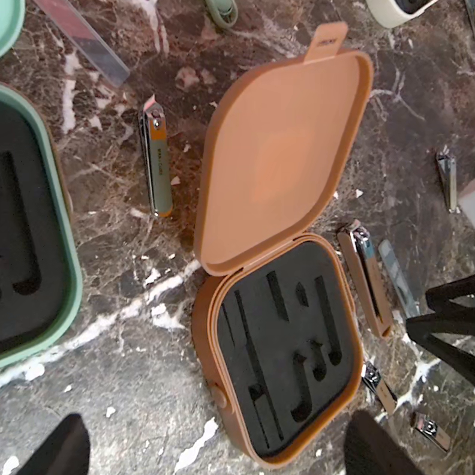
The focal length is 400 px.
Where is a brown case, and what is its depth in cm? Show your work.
Pixel: (289, 113)
Edges: (272, 466), (286, 61)
Apparent span = √((286 - 272)² + (466 - 61)²) = 405 px
True span ≈ 20.5 cm
Depth = focal length · true span / apparent span = 400 · 20.5 / 405 = 20.2 cm
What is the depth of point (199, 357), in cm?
22.6
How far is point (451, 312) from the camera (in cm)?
27.7
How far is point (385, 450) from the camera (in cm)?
7.8
